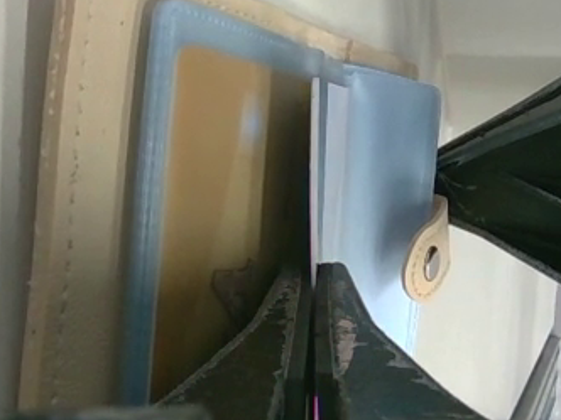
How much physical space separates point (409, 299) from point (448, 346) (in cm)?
12.0

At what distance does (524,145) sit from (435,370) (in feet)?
0.443

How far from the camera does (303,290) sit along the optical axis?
0.410 feet

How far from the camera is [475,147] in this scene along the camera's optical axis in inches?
8.31

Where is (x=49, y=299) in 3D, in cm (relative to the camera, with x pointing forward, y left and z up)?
(9.9, 3.0, -1.2)

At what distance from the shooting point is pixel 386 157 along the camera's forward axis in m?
0.192

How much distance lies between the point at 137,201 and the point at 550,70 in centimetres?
18.7

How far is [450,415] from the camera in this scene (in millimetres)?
76

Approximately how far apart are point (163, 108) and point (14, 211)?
30mm

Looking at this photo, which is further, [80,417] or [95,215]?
[95,215]

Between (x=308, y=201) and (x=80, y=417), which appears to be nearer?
(x=80, y=417)

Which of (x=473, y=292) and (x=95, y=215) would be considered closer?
(x=95, y=215)

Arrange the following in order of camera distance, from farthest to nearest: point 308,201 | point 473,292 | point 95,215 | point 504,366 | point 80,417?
point 504,366 → point 473,292 → point 308,201 → point 95,215 → point 80,417

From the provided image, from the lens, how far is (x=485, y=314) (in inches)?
15.31

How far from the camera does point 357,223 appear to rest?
7.16 inches

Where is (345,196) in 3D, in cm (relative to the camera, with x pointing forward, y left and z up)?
(17.6, -1.6, 0.3)

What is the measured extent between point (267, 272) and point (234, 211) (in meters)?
0.019

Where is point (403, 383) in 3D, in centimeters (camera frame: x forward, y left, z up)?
(8.5, -1.4, -2.0)

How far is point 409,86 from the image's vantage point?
19.9 cm

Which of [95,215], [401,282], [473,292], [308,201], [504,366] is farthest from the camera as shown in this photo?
[504,366]

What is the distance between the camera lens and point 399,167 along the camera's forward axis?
0.198 meters

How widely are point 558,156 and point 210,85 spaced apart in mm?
113

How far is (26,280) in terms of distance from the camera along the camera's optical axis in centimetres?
9.8
